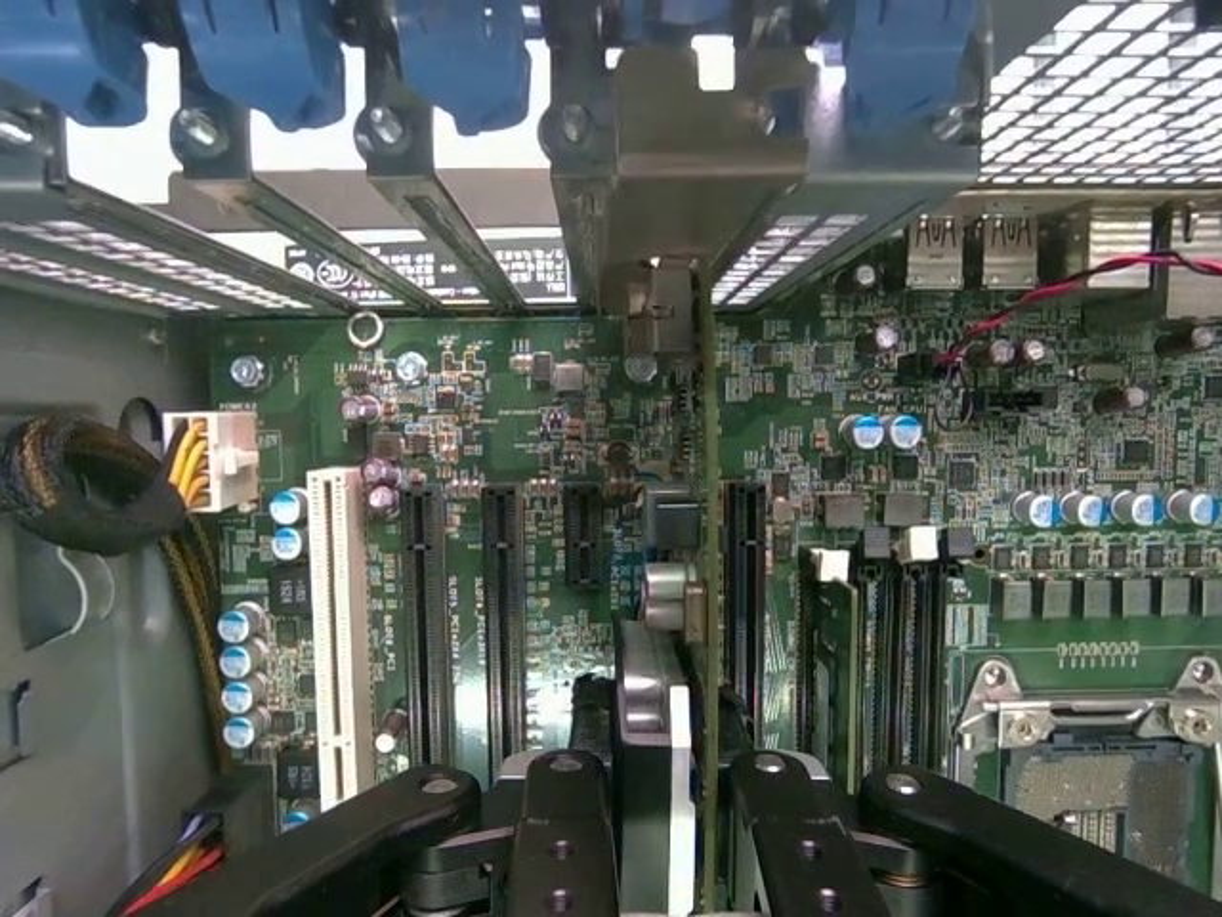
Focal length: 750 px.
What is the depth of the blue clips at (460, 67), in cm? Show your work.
Physical span ≈ 1.2 cm
Edge pixels: (403, 67), (529, 67)
Span in the image = 529 - 403 = 126 px
Distance from the camera = focal length × physical span / span in the image = 750 × 1.2 / 126 = 7.1 cm
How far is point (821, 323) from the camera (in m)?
0.19
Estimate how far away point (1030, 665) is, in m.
0.20
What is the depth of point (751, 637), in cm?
19.1
